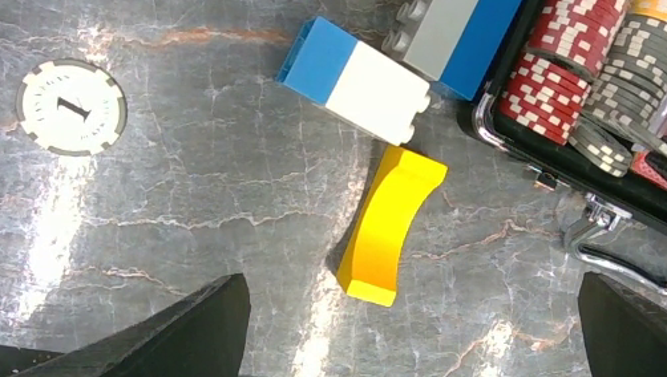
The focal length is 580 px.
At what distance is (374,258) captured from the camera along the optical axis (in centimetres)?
28.7

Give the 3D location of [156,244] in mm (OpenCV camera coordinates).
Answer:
(-80, 26, 277)

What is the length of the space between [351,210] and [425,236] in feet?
0.146

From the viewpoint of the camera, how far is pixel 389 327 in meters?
0.312

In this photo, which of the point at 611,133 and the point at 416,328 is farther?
the point at 416,328

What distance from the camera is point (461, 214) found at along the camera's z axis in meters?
0.308

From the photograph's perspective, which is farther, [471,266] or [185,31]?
[471,266]

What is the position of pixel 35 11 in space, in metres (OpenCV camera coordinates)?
(-0.116, -0.070, 0.250)

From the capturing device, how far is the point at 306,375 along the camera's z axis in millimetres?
306

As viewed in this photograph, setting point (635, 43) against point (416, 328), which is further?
point (416, 328)

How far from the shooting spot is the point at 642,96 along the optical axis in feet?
0.869

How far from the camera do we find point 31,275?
0.269m

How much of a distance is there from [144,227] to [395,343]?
14.2cm

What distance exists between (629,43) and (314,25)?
0.154 metres

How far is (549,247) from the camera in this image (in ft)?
1.068

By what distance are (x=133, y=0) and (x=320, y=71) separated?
0.083 metres

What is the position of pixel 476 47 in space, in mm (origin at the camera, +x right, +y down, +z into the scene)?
(65, -65, 259)

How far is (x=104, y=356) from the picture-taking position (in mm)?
97

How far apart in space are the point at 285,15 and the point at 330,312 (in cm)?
14.8

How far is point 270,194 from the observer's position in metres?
0.284

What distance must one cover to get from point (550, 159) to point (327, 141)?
0.110m
